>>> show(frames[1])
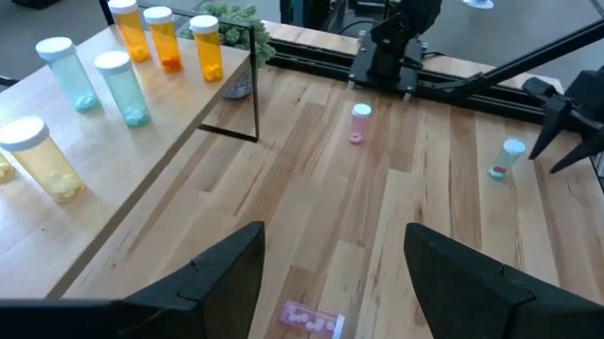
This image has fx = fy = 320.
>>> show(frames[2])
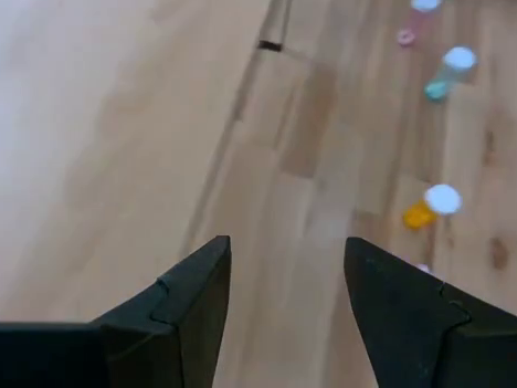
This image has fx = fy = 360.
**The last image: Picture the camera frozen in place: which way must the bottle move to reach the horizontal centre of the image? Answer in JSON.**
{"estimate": "left"}

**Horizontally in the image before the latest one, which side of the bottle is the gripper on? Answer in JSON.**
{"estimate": "right"}

